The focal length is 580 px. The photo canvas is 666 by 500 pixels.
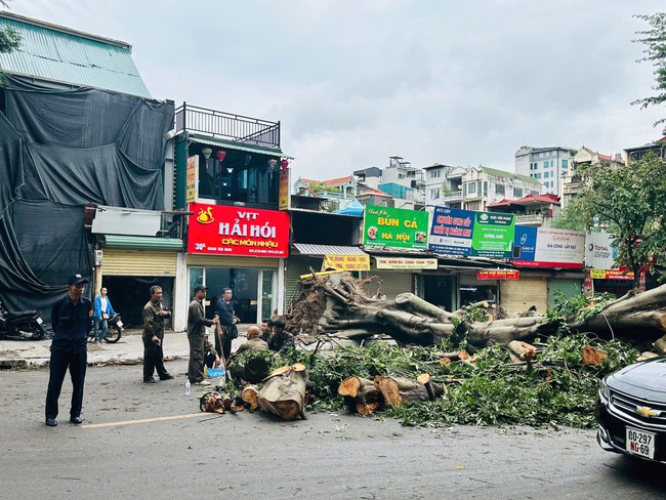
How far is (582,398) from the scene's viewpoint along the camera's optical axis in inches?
311

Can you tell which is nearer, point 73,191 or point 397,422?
point 397,422

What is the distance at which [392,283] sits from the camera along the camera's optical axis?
84.5ft

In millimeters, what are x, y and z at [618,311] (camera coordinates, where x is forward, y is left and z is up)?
(9914, -4887, -1062)

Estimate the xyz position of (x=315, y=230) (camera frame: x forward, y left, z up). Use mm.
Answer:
(23734, 735, 819)

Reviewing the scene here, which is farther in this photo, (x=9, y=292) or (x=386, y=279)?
(x=386, y=279)

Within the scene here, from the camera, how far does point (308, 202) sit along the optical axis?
25031mm

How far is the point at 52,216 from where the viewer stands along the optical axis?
1731 cm

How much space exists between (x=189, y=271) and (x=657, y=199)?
18.1 metres

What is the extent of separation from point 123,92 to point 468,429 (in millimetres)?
16713

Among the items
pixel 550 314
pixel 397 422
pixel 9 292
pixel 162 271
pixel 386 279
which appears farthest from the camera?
pixel 386 279

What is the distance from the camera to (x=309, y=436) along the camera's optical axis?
652 cm

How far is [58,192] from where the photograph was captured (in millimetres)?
17500

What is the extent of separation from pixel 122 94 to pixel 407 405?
50.7 ft

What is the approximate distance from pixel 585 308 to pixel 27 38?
1929 cm

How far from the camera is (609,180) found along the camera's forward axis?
82.2 feet

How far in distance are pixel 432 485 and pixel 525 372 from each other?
4686 mm

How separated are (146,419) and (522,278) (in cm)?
2513

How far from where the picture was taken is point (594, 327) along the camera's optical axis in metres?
10.2

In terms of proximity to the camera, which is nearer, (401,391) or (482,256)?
(401,391)

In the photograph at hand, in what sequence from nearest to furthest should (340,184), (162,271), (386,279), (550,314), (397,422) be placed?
(397,422), (550,314), (162,271), (386,279), (340,184)

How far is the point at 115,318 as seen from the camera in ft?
53.3

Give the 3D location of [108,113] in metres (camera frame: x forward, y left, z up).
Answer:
(18.72, 7.27, 4.42)
